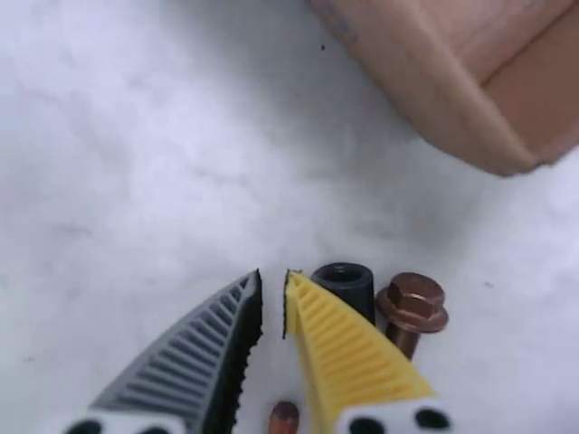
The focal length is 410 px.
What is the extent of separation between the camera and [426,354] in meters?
0.13

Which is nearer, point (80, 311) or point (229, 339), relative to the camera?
point (229, 339)

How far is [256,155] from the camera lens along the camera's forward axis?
0.381 feet

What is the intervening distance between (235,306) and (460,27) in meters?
0.09

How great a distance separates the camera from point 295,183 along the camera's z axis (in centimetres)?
11.8

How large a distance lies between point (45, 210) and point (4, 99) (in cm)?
3.3

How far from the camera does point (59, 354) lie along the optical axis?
135mm

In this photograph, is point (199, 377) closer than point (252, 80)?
Yes

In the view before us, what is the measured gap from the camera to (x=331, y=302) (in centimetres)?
11.1

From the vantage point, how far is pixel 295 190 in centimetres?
11.8

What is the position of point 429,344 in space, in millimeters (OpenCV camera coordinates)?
(44, 40, 130)

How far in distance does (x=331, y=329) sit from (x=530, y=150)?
6.1cm

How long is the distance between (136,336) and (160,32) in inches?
3.62

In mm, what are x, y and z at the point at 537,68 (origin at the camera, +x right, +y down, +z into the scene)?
(52, -32, 87)

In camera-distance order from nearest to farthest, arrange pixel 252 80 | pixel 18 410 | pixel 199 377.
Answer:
pixel 199 377, pixel 252 80, pixel 18 410

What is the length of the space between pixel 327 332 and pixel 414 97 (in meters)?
0.06

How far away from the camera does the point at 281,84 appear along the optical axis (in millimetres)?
111

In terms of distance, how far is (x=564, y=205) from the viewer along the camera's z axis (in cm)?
11.7

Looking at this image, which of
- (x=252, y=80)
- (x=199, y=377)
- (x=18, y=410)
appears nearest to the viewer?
(x=199, y=377)

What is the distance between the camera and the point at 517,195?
0.12 metres

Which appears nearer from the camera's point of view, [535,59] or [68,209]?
[535,59]

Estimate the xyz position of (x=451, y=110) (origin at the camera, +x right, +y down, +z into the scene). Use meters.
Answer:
(0.028, -0.019, 0.070)

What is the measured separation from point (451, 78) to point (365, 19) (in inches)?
0.83
